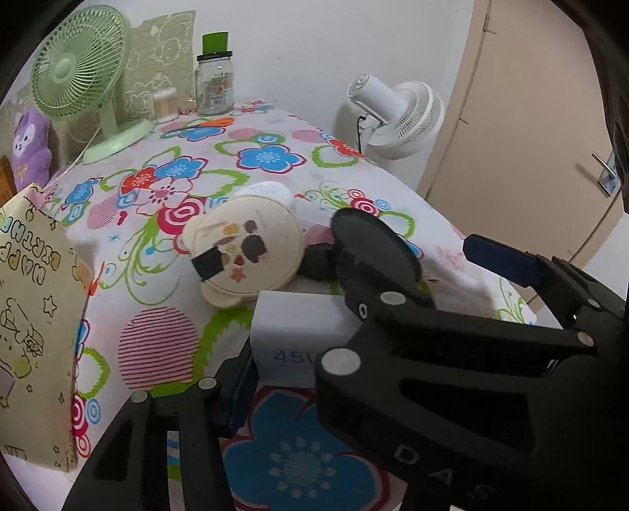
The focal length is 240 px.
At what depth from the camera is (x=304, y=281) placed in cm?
15.7

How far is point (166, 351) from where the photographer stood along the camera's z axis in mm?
114

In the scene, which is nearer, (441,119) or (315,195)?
(315,195)

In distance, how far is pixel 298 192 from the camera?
0.218 m

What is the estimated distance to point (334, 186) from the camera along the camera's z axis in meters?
0.231

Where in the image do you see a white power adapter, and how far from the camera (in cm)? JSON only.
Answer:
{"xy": [298, 334], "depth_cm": 8.6}

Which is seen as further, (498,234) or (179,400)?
(498,234)

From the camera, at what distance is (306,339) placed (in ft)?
0.281

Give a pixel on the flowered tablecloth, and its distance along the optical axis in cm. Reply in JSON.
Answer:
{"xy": [157, 342], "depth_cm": 11.6}

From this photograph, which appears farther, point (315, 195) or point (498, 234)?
point (498, 234)

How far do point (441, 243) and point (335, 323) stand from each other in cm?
16.2

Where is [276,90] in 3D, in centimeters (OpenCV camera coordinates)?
(-11.1, -50.5, 51.5)

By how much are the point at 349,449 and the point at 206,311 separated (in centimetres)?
11.1

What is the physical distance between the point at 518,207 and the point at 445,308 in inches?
37.70

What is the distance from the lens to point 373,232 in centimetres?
16.2

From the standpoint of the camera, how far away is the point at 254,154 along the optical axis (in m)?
0.263

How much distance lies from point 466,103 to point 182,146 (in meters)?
1.111

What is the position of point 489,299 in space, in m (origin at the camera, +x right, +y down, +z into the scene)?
(0.145, 0.021, 0.165)

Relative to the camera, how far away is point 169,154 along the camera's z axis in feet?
0.853
